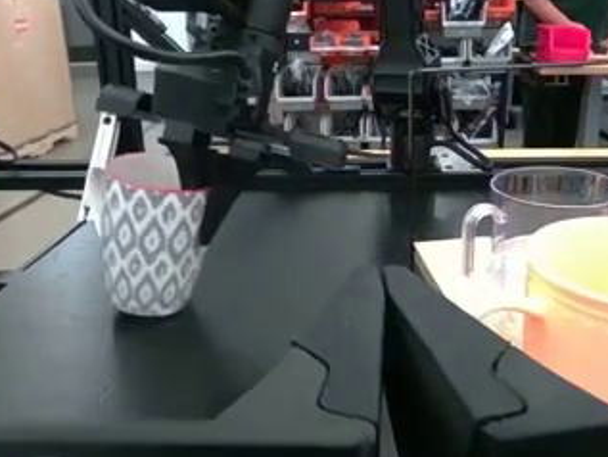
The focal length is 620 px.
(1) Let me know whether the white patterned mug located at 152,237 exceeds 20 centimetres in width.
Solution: No
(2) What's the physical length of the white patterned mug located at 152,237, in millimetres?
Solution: Around 125 millimetres, longest side.
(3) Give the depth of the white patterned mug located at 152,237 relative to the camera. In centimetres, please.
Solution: The camera is 43.4 centimetres from the white patterned mug located at 152,237.
